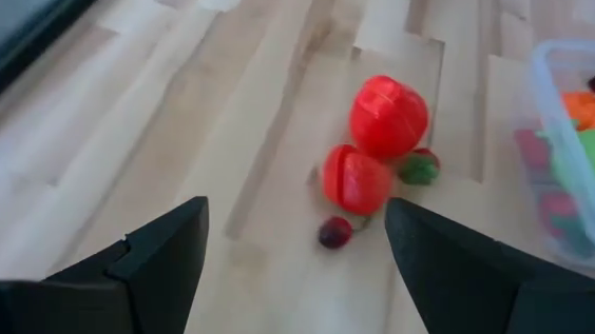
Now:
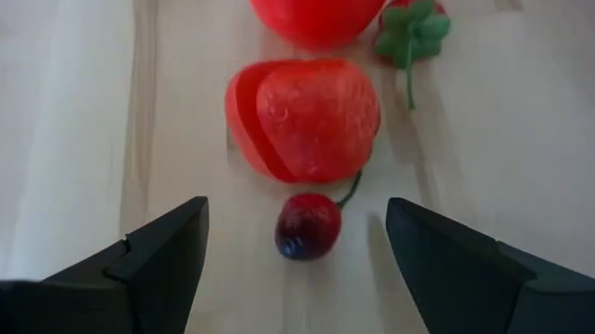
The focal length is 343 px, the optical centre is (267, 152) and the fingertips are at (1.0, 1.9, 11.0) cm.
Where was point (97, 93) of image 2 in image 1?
[250, 123]
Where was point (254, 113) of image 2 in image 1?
[342, 167]
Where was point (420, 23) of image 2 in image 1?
[425, 166]
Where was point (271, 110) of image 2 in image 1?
[351, 169]
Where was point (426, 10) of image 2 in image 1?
[430, 161]
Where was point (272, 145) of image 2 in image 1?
[343, 184]
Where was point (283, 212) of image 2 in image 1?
[323, 222]
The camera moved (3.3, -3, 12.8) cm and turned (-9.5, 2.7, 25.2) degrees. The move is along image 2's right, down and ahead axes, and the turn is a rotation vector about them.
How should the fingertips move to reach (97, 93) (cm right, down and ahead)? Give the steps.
In image 1: (250, 123)
Lens distortion: small
Corrected for the turn = (250, 123) rotated by (9.5, -2.7, -25.2) degrees = (210, 80)
Shift in x = 210 − 97 = 113 px
Pixels from centre = 210 − 267 = -57 px
Depth = (focal length × move right − pixels from centre × move ahead) ÷ shift = (343 × 3.3 − (-57) × 12.8) ÷ 113 = (1131.9 − (-729.6)) ÷ 113 = 1861.5 ÷ 113 = 16.5 cm
Right of the camera = (x − centre x) × depth ÷ focal length = (97 − 267) × 16.5 ÷ 343 = -8.2 cm
Down from the camera = (y − centre y) × depth ÷ focal length = (93 − 152) × 16.5 ÷ 343 = -2.8 cm
From the fingertips = (right, down, depth) − fingertips = (-8.2, -2.8, 16.5) − (1.0, 1.9, 11.0) = (-9.2, -4.7, 5.5) cm
Between the fingers? no
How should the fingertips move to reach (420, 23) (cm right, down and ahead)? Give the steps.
In image 1: (425, 166)
Lens distortion: small
Corrected for the turn = (425, 166) rotated by (9.5, -2.7, -25.2) degrees = (388, 45)
Shift in x = 388 − 420 = -32 px
Pixels from centre = 388 − 267 = 121 px
Depth = (focal length × move right − pixels from centre × move ahead) ÷ shift = (343 × 3.3 − 121 × 12.8) ÷ (-32) = (1131.9 − 1548.8) ÷ (-32) = -416.9 ÷ (-32) = 13.0 cm
Right of the camera = (x − centre x) × depth ÷ focal length = (420 − 267) × 13.0 ÷ 343 = 5.8 cm
Down from the camera = (y − centre y) × depth ÷ focal length = (23 − 152) × 13.0 ÷ 343 = -4.9 cm
From the fingertips = (right, down, depth) − fingertips = (5.8, -4.9, 13.0) − (1.0, 1.9, 11.0) = (4.8, -6.8, 2.0) cm
Between the fingers? no
